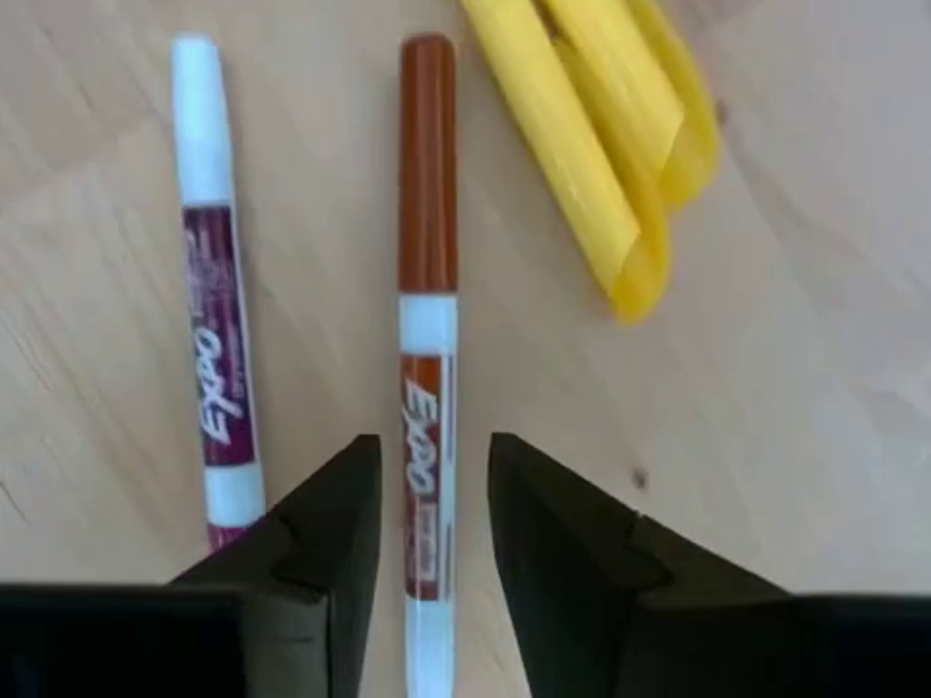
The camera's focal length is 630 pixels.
With a tolerance of 3.7 centimeters, is the gripper pointed at the white cap at column 200, row 103? True or false? false
With a tolerance of 3.9 centimeters, is the gripper pointed at the brown cap at column 427, row 59? True or false? false
By how much should the gripper move forward to bring its tips level with the brown cap at column 427, row 59? No need to be exact. 3 centimeters
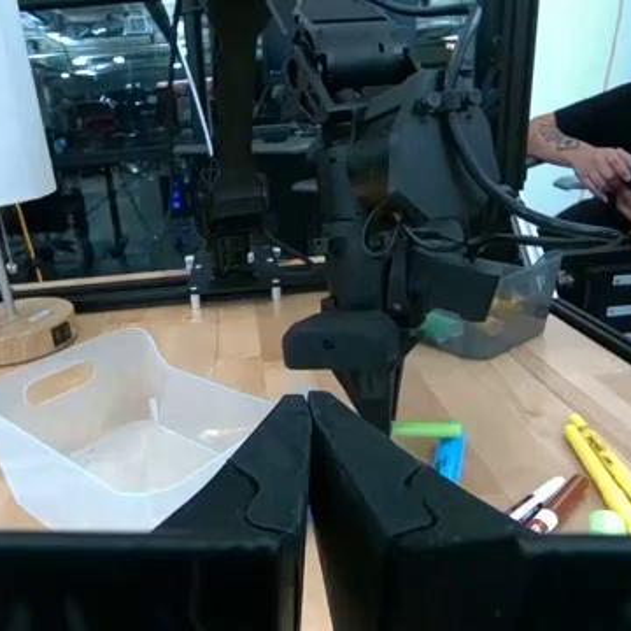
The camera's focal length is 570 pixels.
By how much should the gripper move forward to bring its tips level with the yellow marker at column 612, row 493? No need to be exact. 19 centimeters
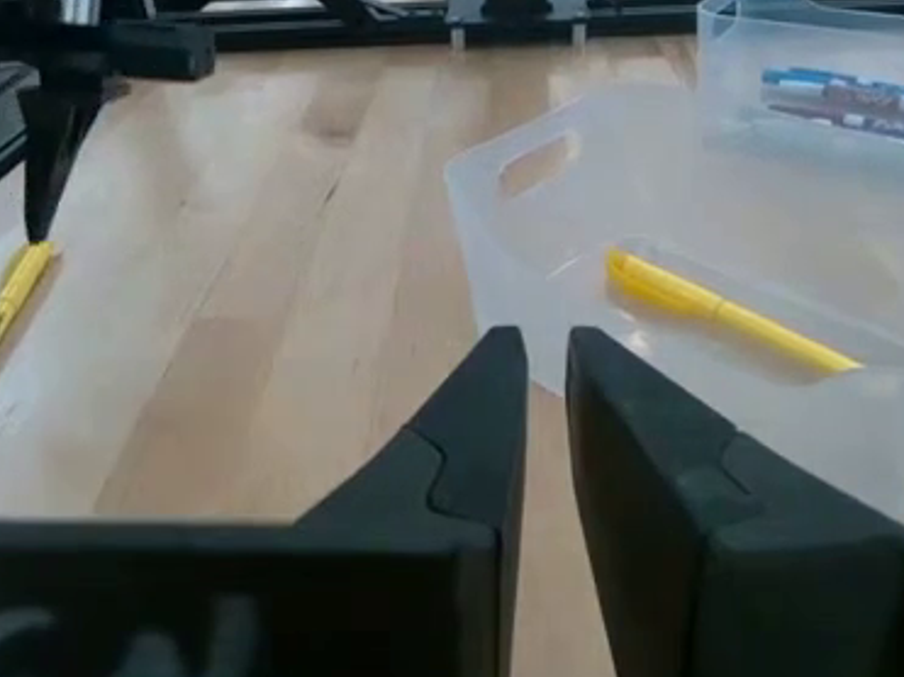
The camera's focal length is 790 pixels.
By how much should the gripper move forward to bring its tips level with the yellow marker at column 644, row 278? No need to be exact. 25 centimeters
